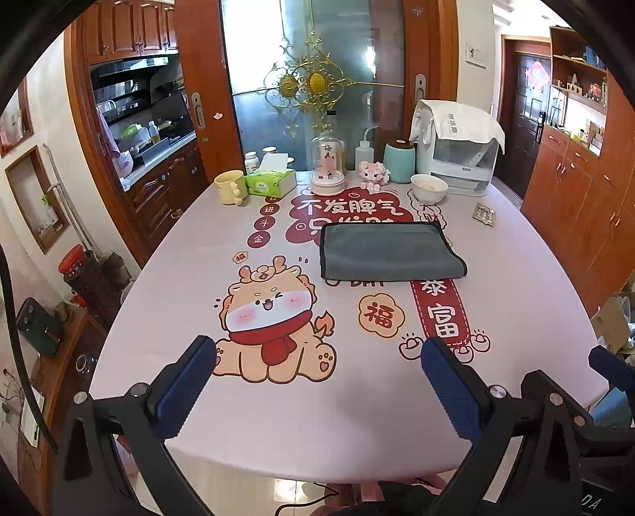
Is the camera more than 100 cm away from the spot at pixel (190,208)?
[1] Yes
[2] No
[2]
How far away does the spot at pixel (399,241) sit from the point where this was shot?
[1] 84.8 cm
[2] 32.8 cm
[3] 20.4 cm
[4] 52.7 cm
[4]
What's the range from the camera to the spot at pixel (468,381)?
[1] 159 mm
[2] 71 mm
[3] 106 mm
[2]
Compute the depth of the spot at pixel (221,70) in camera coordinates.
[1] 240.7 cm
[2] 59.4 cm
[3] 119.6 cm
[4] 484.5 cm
[2]
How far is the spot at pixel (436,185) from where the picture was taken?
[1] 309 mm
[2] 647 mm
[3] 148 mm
[2]
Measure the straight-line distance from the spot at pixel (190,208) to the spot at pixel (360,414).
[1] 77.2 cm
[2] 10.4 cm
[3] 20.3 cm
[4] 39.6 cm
[1]
